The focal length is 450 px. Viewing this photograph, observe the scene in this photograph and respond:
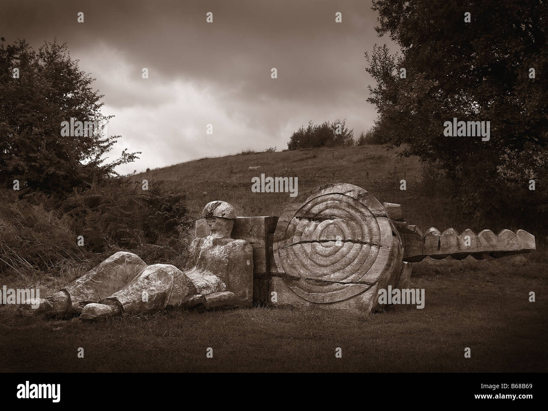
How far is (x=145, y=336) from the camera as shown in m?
5.49

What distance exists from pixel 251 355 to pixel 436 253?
162 inches

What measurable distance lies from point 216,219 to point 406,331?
3.64 metres

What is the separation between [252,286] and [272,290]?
14.9 inches

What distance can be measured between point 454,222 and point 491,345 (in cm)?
987

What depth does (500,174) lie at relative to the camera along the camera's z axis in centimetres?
1365

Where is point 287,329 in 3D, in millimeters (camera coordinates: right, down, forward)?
(176, 1640, 5914)

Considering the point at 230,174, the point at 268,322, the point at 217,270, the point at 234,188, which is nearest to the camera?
the point at 268,322

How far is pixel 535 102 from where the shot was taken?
34.8 ft

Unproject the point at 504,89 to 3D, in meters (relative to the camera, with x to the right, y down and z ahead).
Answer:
(6.47, -3.25, 12.55)

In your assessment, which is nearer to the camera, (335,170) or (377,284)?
(377,284)

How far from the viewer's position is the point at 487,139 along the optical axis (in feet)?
42.4

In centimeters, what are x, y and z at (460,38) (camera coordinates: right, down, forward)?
(531, -476, 1274)

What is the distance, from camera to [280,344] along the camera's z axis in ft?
17.4

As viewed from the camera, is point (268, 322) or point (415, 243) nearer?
point (268, 322)

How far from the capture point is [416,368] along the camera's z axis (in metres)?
4.51

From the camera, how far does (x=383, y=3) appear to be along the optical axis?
1536 centimetres

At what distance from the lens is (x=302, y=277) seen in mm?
7398

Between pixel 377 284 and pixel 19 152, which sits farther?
pixel 19 152

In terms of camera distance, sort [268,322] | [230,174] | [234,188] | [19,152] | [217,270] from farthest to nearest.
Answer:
[230,174] > [234,188] > [19,152] > [217,270] > [268,322]

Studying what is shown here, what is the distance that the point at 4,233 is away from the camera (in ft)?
35.2

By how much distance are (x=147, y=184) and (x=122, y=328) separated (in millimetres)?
8187

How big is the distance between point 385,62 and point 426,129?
3824mm
